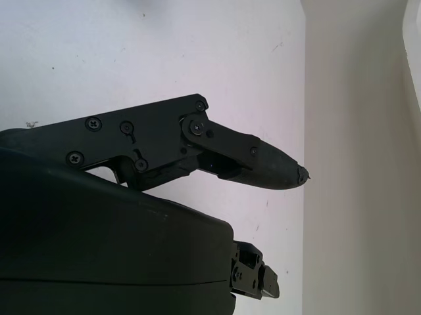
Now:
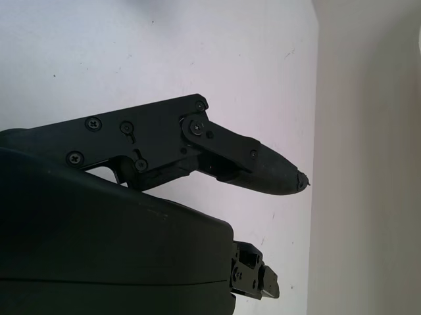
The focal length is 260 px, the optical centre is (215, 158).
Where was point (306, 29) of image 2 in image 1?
[293, 22]
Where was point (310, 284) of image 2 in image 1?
[305, 270]
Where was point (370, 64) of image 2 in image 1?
[355, 55]
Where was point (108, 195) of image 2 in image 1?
on the gripper
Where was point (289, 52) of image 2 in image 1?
[277, 45]
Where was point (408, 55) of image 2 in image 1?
[391, 46]
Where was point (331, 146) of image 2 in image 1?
[321, 136]
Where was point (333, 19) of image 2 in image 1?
[319, 12]
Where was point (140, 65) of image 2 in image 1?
[134, 60]
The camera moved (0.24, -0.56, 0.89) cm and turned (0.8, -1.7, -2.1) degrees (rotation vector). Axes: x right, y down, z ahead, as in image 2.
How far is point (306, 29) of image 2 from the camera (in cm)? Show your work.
Same point in image 1: (293, 22)
Lens distortion: small
Corrected for the turn = (293, 22) rotated by (-0.8, 1.7, 2.1) degrees = (306, 28)
Shift in y = 28 - 29 = -1 px, too small to triangulate
Depth by eye: about 62.5 cm
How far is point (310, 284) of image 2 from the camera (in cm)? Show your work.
Same point in image 1: (305, 270)
Lens distortion: small
Corrected for the turn = (305, 270) rotated by (-0.8, 1.7, 2.1) degrees = (310, 279)
Shift in y = 279 - 284 = -5 px, too small to triangulate
Depth by eye: about 48.6 cm
